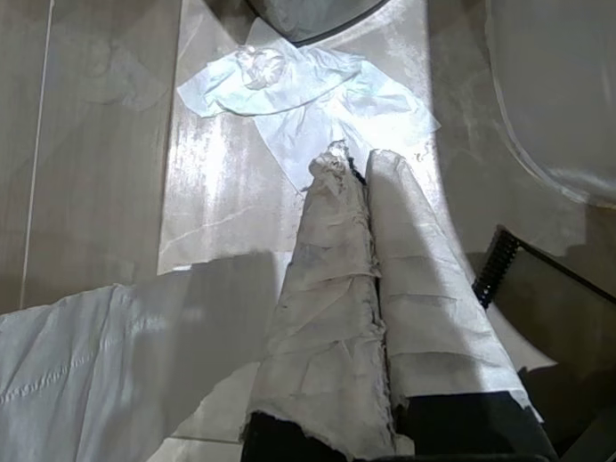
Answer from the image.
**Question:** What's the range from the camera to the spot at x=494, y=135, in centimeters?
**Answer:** About 61.6 cm.

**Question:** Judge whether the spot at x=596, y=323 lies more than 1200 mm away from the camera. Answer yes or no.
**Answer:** No.

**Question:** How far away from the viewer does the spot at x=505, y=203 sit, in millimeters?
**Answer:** About 616 mm.

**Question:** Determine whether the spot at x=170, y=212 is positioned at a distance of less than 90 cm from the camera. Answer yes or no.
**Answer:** Yes.

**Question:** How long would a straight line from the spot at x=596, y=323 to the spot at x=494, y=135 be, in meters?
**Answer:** About 0.220 m.

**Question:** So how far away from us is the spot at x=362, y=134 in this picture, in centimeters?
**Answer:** About 60.6 cm.

